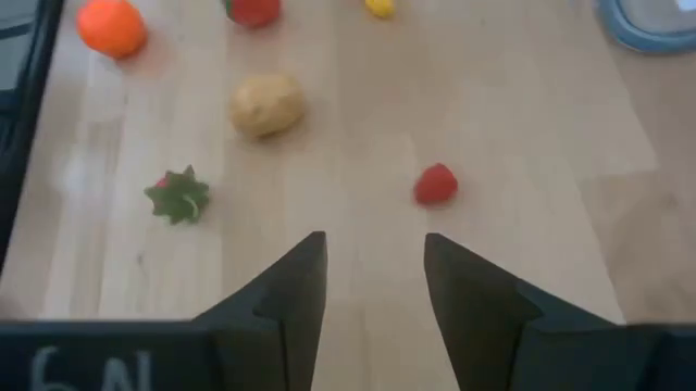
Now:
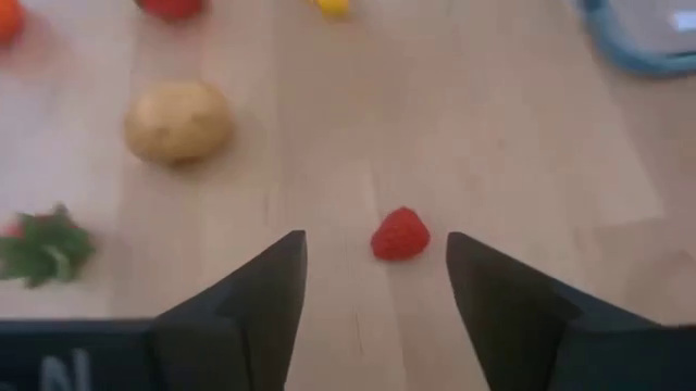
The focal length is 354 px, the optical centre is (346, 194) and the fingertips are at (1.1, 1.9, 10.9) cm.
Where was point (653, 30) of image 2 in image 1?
[659, 12]
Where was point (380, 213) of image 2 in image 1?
[419, 168]
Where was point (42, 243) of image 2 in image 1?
[183, 193]
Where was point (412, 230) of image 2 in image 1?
[444, 182]
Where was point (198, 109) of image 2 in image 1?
[282, 94]
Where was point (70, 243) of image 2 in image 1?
[198, 193]
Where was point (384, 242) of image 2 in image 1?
[422, 192]
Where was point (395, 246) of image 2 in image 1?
[431, 194]
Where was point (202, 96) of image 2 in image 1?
[284, 84]
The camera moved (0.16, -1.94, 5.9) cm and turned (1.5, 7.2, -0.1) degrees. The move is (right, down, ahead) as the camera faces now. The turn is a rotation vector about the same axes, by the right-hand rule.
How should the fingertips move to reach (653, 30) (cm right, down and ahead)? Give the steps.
Match in image 1: (659, 12)
Lens distortion: small
With the camera's turn undone = (659, 12) rotated by (-1.5, -7.2, 0.1) degrees = (585, 40)
Parallax in x = 585 - 653 = -68 px
Pixels from centre = 585 - 346 = 239 px
Depth = (focal length · move right - pixels from centre · move ahead) / parallax = (354 · 0.16 - 239 · 5.9) / (-68) = (56.64 - 1410.1) / (-68) = -1353.46 / (-68) = 19.9 cm
Right of the camera ≈ 17.4 cm
Down from the camera ≈ -9.3 cm
Offset = (right, down, depth) - fingertips = (17.4, -9.3, 19.9) - (1.1, 1.9, 10.9) = (16.3, -11.2, 9.0) cm
Between the fingers? no
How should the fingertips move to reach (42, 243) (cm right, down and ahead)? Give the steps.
Match in image 1: (183, 193)
Lens distortion: small
With the camera's turn undone = (183, 193) rotated by (-1.5, -7.2, 0.1) degrees = (125, 202)
Parallax in x = 125 - 42 = 83 px
Pixels from centre = 125 - 346 = -221 px
Depth = (focal length · move right - pixels from centre · move ahead) / parallax = (354 · 0.16 - (-221) · 5.9) / 83 = (56.64 - (-1303.9)) / 83 = 1360.54 / 83 = 16.4 cm
Right of the camera ≈ -14.3 cm
Down from the camera ≈ 2.3 cm
Offset = (right, down, depth) - fingertips = (-14.3, 2.3, 16.4) - (1.1, 1.9, 10.9) = (-15.4, 0.4, 5.5) cm
Between the fingers? no
